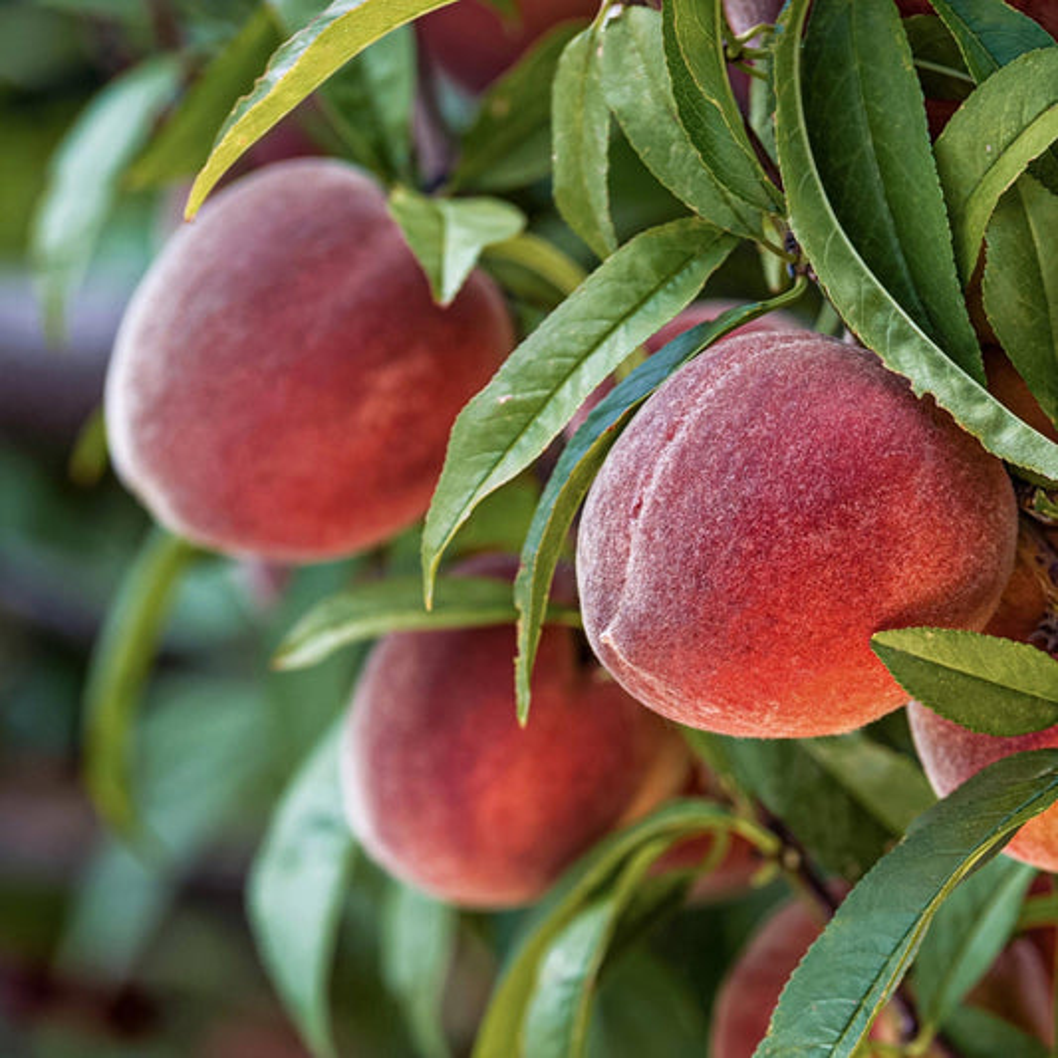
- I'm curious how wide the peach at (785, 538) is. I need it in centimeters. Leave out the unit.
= 7.0
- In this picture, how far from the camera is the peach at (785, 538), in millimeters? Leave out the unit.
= 387
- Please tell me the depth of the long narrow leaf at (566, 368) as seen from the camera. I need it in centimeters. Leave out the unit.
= 41.1
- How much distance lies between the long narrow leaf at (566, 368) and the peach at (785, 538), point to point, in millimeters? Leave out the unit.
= 51
